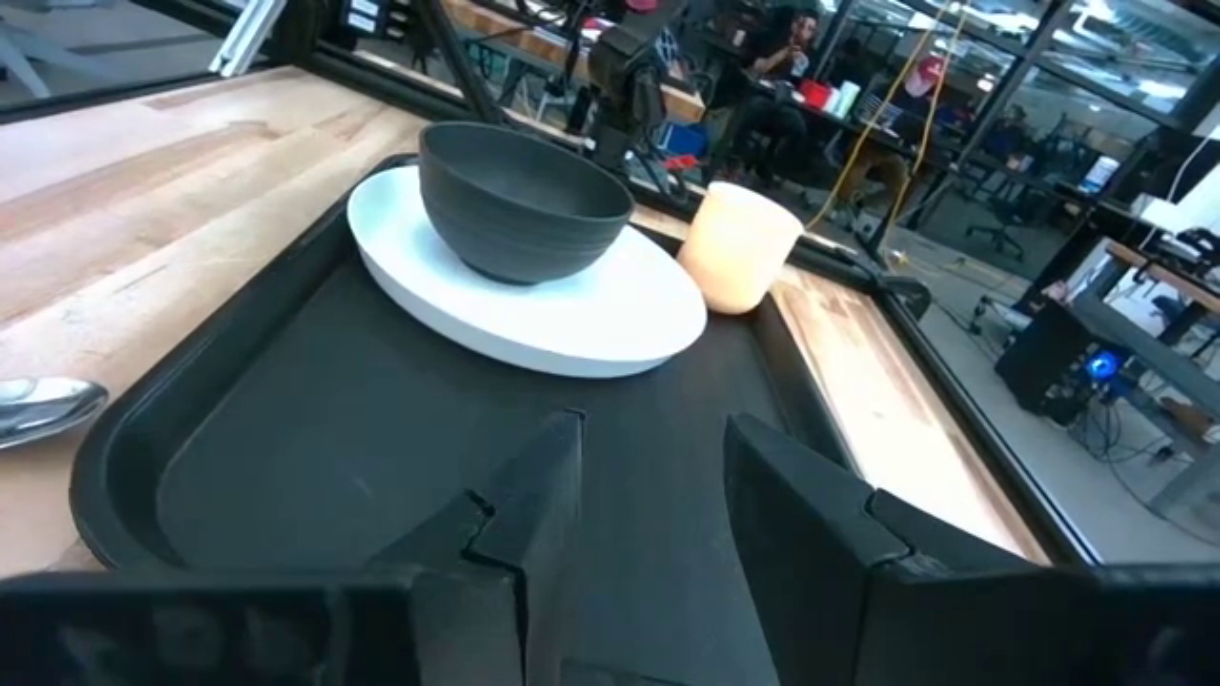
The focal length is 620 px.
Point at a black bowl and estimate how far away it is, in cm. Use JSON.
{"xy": [527, 208], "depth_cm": 36.0}
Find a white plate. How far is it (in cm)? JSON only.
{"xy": [595, 324], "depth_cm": 43.3}
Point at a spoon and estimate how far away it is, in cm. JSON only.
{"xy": [48, 403], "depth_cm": 21.8}
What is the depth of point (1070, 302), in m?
3.12
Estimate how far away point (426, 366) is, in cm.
34.4
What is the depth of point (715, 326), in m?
0.53
